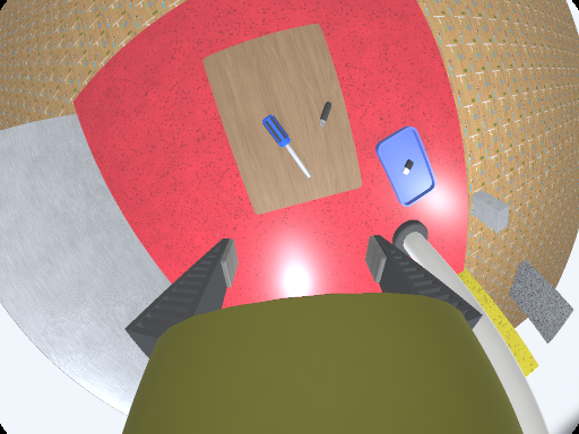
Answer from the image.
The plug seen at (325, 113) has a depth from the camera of 34.7 cm.
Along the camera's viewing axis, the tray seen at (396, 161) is 39.0 cm out.
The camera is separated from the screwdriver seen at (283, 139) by 35.8 cm.
